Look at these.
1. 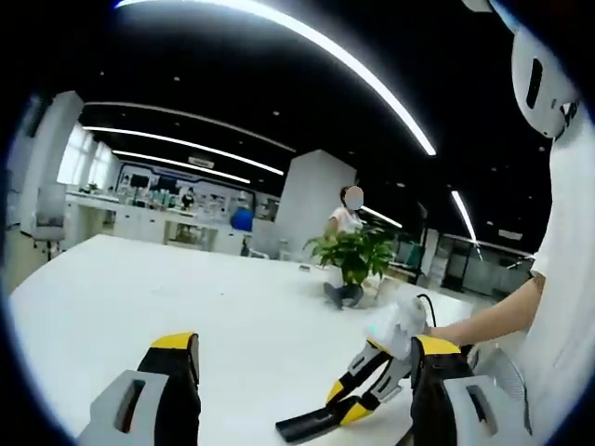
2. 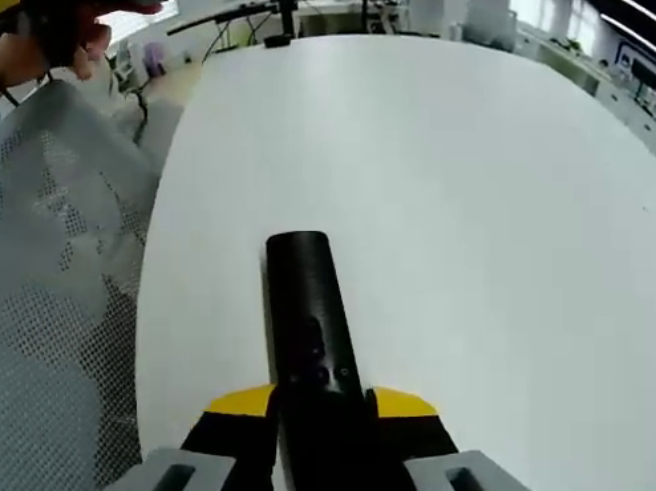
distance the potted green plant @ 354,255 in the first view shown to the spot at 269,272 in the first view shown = 0.434m
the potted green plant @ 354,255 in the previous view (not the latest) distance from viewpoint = 0.760m
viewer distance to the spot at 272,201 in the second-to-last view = 3.418m
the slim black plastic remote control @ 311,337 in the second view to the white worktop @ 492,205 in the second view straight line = 0.191m
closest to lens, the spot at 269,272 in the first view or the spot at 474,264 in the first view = The spot at 269,272 in the first view
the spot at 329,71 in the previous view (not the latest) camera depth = 1.081m
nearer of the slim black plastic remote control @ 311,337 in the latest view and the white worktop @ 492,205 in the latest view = The slim black plastic remote control
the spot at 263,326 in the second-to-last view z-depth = 0.459m
